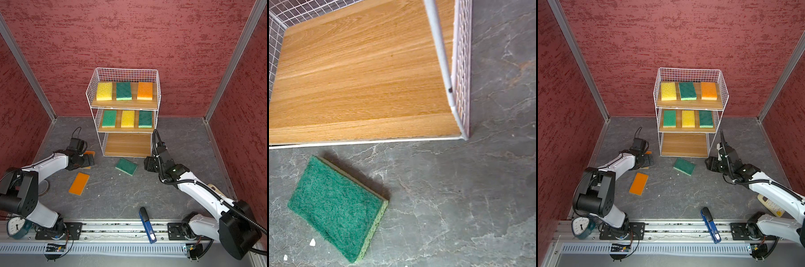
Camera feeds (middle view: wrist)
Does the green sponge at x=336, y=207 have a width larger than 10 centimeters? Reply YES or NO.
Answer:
NO.
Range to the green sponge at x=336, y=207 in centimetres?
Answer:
24.3 centimeters.
